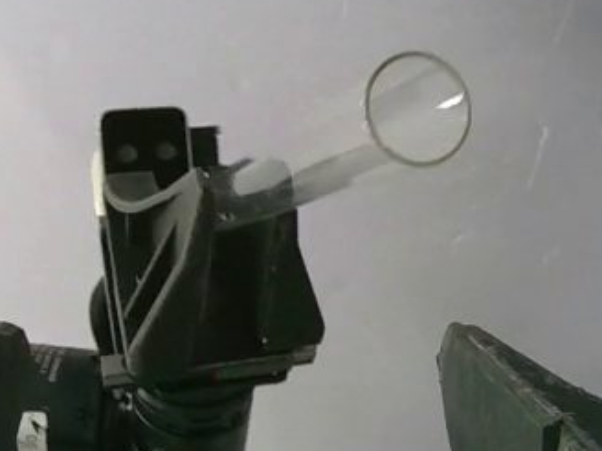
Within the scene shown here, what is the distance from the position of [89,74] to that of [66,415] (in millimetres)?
412

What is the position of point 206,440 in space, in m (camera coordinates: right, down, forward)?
(-0.042, 0.096, 0.349)

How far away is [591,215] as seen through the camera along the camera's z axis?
0.736 metres

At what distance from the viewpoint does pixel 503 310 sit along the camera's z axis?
751 mm

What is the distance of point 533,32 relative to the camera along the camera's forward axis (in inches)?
27.60

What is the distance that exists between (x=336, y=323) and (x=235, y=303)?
0.480 m

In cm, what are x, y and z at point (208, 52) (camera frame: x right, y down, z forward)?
(-8.1, -15.0, 69.3)

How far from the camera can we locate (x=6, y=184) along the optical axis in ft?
2.322

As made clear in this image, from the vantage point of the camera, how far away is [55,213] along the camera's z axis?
715mm

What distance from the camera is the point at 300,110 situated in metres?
0.706

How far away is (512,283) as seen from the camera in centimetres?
74.6

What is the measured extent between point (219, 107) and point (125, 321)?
43.1 cm

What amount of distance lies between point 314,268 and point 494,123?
0.678 ft

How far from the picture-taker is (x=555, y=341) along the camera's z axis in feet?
2.463

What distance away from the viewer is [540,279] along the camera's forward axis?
2.449 ft

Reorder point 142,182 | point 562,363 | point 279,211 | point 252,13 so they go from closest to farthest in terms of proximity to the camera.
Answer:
point 279,211 → point 142,182 → point 252,13 → point 562,363

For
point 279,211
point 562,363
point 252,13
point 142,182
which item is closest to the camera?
point 279,211

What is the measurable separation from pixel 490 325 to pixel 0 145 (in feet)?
1.571

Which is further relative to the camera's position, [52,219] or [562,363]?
[562,363]

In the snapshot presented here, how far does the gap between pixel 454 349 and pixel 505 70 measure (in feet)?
2.000

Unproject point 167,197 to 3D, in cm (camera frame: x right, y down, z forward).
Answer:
(-4.8, -1.0, 28.4)

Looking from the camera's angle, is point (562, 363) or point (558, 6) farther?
point (562, 363)
